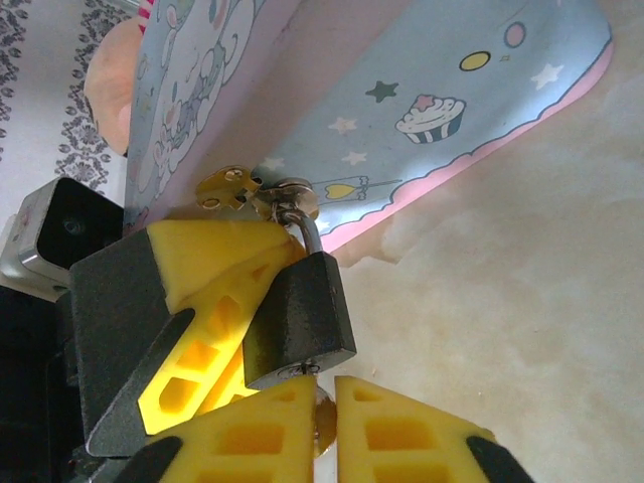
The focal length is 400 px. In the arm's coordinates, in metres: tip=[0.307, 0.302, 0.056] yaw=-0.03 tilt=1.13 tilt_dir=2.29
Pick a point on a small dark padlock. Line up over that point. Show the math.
Small dark padlock: at (297, 316)
Going straight down, the gripper lands at: (446, 386)
Gap right in the image ≈ -0.006 m
Gap up in the image ≈ 0.019 m
Image right, in the arm's axes = (cos(yaw), sin(yaw)) = (cos(-0.03), sin(-0.03)) = (1.000, -0.030)
Image up, in the arm's axes = (-sin(yaw), cos(yaw)) = (0.030, 1.000)
Move = gap right * image right + gap up * image up = -0.006 * (1.000, -0.030) + 0.019 * (0.030, 1.000) = (-0.005, 0.019) m
Goal = tip + move = (0.307, 0.302) + (-0.005, 0.019) = (0.302, 0.321) m
Length of the move = sqrt((-0.005)^2 + 0.019^2) = 0.01965 m
Lined up before the move (within 0.02 m)? 0.01965 < 0.02, so yes
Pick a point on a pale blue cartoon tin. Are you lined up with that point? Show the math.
Pale blue cartoon tin: at (423, 91)
Going straight down, the gripper lands at: (446, 386)
Gap right in the image ≈ 0.030 m, ignoring height (the point only appears left of the landing spot because of the viewpoint)
Gap up in the image ≈ 0.069 m
Image right, in the arm's axes = (cos(yaw), sin(yaw)) = (cos(-0.03), sin(-0.03)) = (1.000, -0.030)
Image up, in the arm's axes = (-sin(yaw), cos(yaw)) = (0.030, 1.000)
Move = gap right * image right + gap up * image up = 0.030 * (1.000, -0.030) + 0.069 * (0.030, 1.000) = (0.032, 0.068) m
Goal = tip + move = (0.307, 0.302) + (0.032, 0.068) = (0.339, 0.370) m
Length of the move = sqrt(0.032^2 + 0.068^2) = 0.075 m
Lined up (within 0.02 m)? 0.075 >= 0.02, so no
